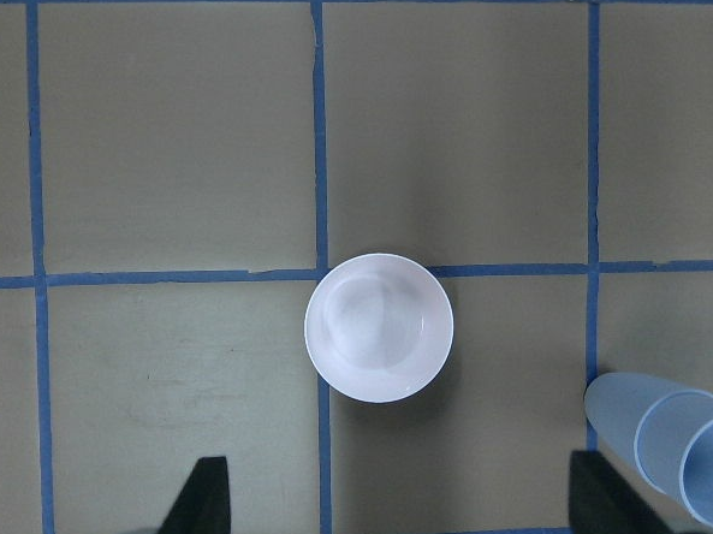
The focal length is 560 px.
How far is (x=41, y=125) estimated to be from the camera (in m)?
0.466

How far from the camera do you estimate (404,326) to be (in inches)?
19.07

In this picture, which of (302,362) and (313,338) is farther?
(302,362)

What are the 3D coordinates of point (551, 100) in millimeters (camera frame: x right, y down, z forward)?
(170, -146, 489)

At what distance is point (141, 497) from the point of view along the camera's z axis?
48.2 cm

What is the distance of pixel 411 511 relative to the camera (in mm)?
495

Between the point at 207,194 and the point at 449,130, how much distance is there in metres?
0.216

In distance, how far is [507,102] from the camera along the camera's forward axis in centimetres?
48.7

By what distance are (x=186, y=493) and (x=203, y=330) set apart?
367mm

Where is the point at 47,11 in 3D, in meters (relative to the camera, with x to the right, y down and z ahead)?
(-0.259, -0.214, 0.463)

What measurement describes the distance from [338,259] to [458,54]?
205mm

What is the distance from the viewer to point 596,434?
0.502m

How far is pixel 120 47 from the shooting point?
468mm

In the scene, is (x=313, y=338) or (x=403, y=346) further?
(x=403, y=346)

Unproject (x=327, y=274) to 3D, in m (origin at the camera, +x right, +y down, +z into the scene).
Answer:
(-0.025, 0.007, 0.483)

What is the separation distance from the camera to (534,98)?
0.488m

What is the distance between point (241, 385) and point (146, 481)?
0.117m

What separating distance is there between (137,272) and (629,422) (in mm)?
406

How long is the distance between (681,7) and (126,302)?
549 millimetres

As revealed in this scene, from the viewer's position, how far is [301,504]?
48.9cm
